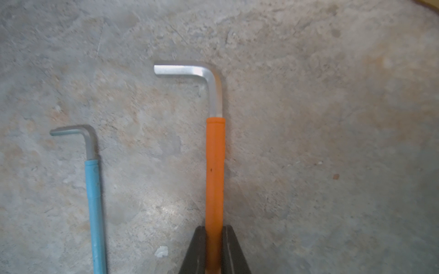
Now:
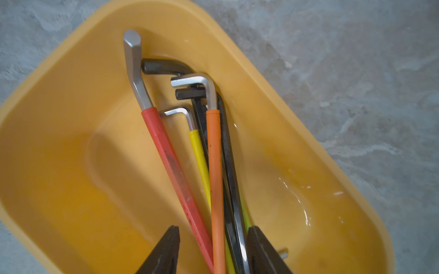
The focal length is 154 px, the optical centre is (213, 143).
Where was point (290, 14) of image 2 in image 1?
out of view
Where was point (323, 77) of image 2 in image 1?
out of view
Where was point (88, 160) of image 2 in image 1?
out of view
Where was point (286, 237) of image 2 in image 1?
out of view
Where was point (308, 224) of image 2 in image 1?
out of view
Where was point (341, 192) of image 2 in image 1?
moved
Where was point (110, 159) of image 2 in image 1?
out of view
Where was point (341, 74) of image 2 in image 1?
out of view
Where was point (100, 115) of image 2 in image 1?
out of view
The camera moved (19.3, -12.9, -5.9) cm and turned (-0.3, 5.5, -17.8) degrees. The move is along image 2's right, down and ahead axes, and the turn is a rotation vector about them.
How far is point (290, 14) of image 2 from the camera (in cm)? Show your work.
In image 1: out of view, so can't triangulate
Depth by eye: about 16.5 cm
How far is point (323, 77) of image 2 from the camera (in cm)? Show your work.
In image 1: out of view, so can't triangulate
Depth by eye: about 16.7 cm
